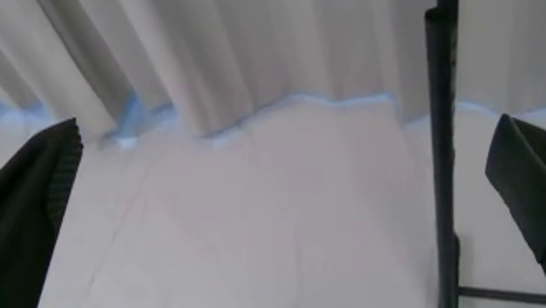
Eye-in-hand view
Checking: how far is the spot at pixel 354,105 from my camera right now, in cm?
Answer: 155.3
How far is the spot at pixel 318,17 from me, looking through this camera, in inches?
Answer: 55.0
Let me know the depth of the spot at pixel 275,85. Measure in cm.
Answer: 164.2
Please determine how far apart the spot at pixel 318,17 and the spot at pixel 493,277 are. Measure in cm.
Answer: 74.2
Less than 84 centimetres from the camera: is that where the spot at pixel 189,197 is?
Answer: Nope.
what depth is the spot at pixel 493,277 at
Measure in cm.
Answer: 114.7
